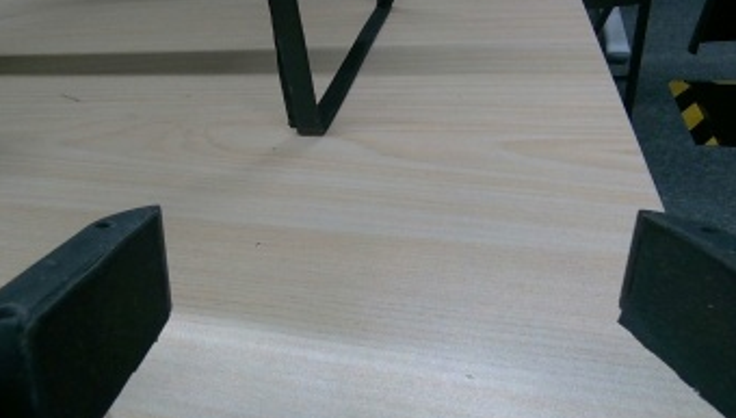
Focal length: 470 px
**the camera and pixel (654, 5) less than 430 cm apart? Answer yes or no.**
Yes

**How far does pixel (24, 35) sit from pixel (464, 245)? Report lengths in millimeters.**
Approx. 493 mm

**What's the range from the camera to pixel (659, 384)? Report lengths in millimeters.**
Approx. 130 mm

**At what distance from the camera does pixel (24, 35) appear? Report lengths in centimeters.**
Approx. 44.0 cm

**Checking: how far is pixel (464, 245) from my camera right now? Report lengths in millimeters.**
Approx. 174 mm

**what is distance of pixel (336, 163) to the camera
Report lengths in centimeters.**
Approx. 22.0 cm

